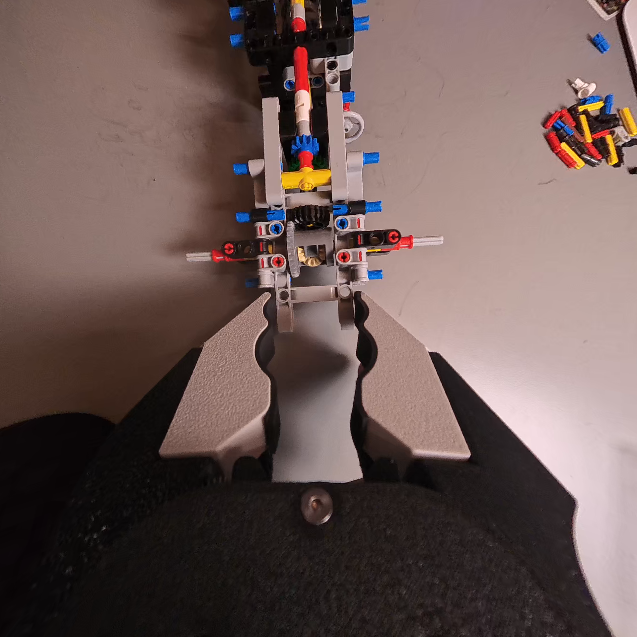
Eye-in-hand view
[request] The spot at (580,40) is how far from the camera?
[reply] Approximately 22.3 centimeters.
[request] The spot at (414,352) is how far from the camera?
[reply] Approximately 9.2 centimeters.
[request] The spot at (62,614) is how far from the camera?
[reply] Approximately 3.9 centimeters.
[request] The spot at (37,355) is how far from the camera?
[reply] Approximately 14.8 centimeters.
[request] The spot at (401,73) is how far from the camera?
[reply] Approximately 20.0 centimeters.
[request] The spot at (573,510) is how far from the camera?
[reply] Approximately 16.5 centimeters.
